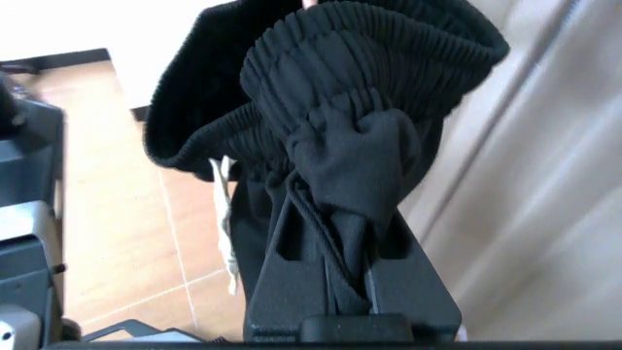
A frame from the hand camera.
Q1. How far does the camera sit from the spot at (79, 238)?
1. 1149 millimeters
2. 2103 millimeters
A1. 1.

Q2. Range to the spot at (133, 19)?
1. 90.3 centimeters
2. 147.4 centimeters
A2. 2.

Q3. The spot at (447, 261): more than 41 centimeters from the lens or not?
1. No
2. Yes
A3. 2.

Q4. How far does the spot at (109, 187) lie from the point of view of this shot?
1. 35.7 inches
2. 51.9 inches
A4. 2.

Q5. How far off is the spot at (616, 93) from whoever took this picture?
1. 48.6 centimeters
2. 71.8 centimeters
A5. 1.

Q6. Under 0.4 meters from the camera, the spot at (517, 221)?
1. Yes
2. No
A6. 2.

